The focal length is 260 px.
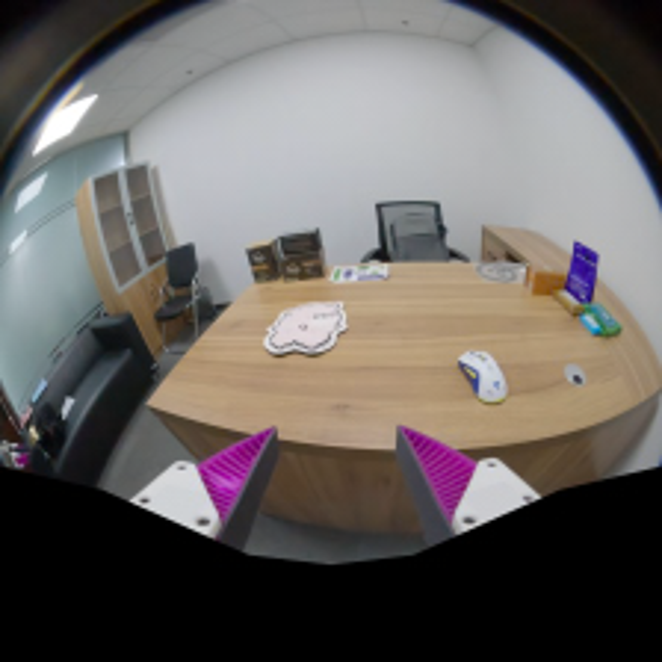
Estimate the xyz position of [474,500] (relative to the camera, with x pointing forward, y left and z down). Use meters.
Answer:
(0.066, -0.052, 0.062)

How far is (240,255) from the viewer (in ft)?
7.443

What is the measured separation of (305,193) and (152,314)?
5.697ft

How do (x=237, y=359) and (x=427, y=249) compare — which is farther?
(x=427, y=249)

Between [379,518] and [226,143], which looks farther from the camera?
[226,143]

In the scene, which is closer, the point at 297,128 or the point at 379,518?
the point at 379,518

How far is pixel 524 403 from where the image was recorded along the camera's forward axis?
0.334 meters

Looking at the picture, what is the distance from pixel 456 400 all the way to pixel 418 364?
0.362 ft

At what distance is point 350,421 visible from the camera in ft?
1.283

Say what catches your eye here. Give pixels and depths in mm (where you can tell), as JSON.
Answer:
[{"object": "large oval wooden bench", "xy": [356, 356], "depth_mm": 522}, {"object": "glass-fronted cabinet", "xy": [128, 243]}, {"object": "black swivel chair", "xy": [409, 229], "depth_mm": 1382}]

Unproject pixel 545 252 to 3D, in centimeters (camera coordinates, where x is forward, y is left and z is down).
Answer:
(91.7, -108.6, -39.5)

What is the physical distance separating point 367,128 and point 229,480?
2.088m

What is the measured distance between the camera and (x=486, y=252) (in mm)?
1385

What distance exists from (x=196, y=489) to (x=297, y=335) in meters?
0.517

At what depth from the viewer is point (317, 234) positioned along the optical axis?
845mm

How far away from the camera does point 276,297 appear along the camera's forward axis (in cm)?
83.0

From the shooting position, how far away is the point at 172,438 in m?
1.188

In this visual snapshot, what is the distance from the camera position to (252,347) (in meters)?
0.607
